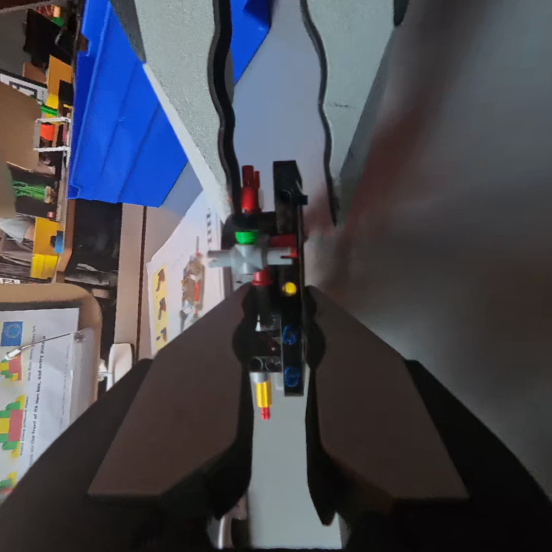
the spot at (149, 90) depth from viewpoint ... 32.4 cm
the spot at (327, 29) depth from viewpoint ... 11.6 cm
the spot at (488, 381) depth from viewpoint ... 11.8 cm
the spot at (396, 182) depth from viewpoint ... 16.7 cm
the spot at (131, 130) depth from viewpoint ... 36.2 cm
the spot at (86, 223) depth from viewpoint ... 195.6 cm
